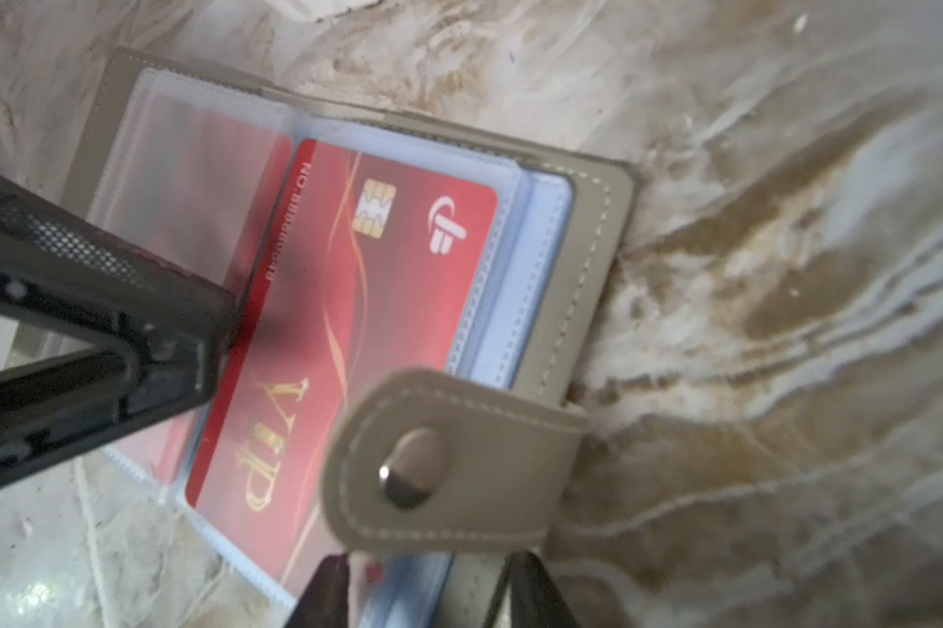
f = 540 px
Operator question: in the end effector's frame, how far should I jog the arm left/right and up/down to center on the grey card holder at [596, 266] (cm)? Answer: The alignment correction needed for the grey card holder at [596, 266] in gripper coordinates is 3.0 centimeters to the right and 4.4 centimeters up.
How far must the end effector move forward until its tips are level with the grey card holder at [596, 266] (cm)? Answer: 2.9 centimeters ahead.
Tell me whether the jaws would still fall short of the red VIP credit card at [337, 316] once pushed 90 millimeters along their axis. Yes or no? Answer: No
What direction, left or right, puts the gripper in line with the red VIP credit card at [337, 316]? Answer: For the red VIP credit card at [337, 316], it's left.
